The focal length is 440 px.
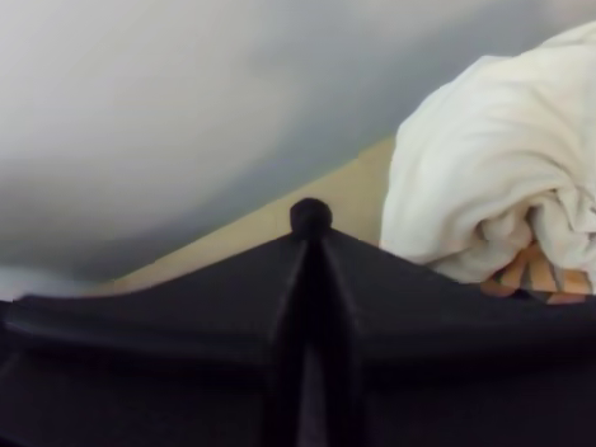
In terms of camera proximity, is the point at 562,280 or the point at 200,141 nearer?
the point at 562,280

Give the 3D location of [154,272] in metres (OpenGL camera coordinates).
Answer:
(-0.179, -0.067, -0.531)

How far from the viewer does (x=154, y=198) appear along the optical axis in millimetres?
514

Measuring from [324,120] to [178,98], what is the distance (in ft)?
0.548

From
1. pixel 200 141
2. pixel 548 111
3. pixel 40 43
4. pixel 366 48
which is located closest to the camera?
pixel 548 111

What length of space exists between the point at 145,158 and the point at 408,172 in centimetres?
32.2

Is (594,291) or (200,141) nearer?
(594,291)

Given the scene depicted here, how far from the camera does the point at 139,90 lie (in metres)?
0.399

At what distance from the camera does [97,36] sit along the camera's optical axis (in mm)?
343

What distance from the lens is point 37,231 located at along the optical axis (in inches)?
20.16

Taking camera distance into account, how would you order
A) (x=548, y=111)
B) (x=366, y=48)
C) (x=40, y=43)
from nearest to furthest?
1. (x=548, y=111)
2. (x=40, y=43)
3. (x=366, y=48)

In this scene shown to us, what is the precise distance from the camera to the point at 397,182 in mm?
261

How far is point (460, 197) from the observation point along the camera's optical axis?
21.0cm

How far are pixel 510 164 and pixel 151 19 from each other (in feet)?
1.055

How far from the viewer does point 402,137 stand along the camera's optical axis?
29.0 cm

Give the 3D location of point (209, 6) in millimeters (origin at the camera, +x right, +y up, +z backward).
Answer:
(-83, 191, -351)

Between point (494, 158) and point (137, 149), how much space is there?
0.377 metres

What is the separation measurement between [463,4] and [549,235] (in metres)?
0.332

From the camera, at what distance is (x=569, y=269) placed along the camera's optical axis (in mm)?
208

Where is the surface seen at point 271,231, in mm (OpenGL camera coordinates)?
(-29, -9, -472)

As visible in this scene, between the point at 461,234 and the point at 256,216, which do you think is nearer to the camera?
the point at 461,234

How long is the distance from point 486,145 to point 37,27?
37.9 cm

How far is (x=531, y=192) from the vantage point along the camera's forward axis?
184 mm
